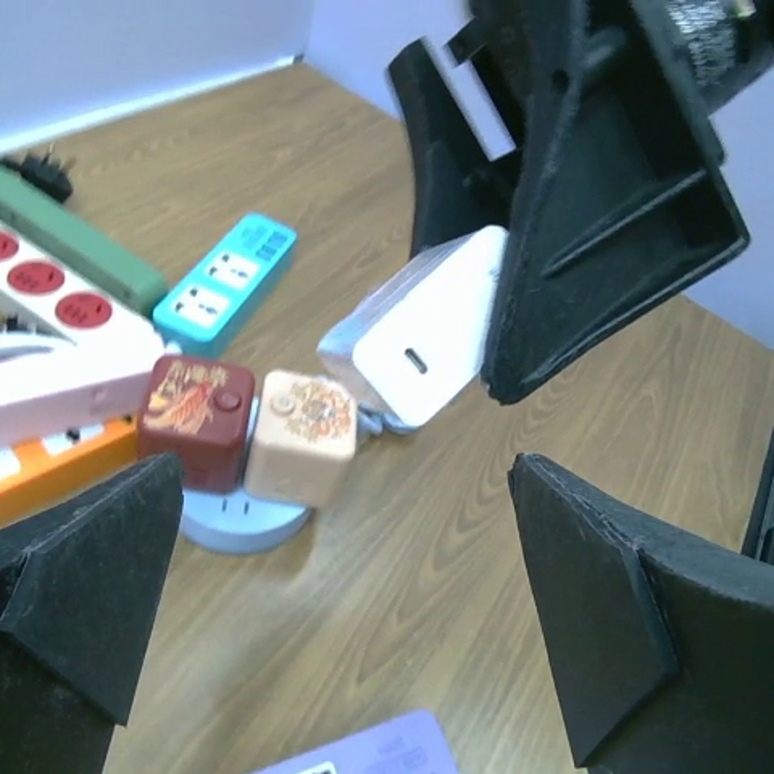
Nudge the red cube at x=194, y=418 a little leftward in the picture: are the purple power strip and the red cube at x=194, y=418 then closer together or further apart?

further apart

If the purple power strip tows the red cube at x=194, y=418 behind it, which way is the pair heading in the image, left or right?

right

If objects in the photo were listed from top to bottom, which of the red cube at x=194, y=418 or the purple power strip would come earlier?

the red cube

